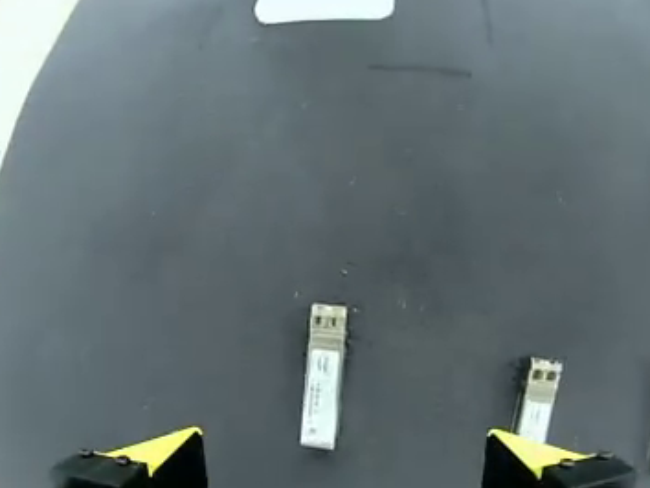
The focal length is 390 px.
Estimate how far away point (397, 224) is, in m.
0.159
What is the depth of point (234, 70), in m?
0.180
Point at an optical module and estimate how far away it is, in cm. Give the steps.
Location: (324, 375)
Edge pixels: (317, 447), (330, 305)
Apparent size = √((330 - 317)² + (447 - 305)²) = 143 px
True size ≈ 5.8 cm
Distance from the camera = focal length × true size / apparent size = 390 × 5.8 / 143 = 15.8 cm
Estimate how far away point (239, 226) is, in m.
0.168
